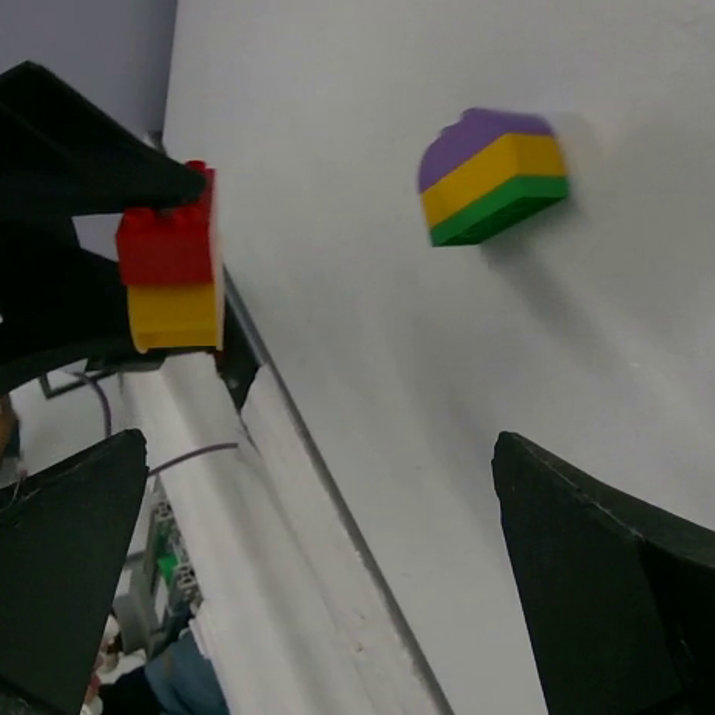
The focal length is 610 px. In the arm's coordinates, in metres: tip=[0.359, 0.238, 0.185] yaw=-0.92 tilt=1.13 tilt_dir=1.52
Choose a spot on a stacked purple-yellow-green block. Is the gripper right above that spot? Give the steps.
Stacked purple-yellow-green block: at (493, 176)
Where the gripper would land: (697, 357)
Offset right in the image ≈ -0.081 m
Offset up in the image ≈ 0.070 m
Image right, in the arm's axes = (cos(yaw), sin(yaw)) = (cos(-0.92), sin(-0.92)) = (0.606, -0.796)
Image up, in the arm's axes = (-sin(yaw), cos(yaw)) = (0.796, 0.606)
Move = offset right * image right + offset up * image up = -0.081 * (0.606, -0.796) + 0.070 * (0.796, 0.606) = (0.007, 0.107) m
Goal = tip + move = (0.359, 0.238) + (0.007, 0.107) = (0.366, 0.345) m
Length of the move = sqrt(0.007^2 + 0.107^2) = 0.107 m
Lined up (within 0.02 m)? 0.107 >= 0.02, so no
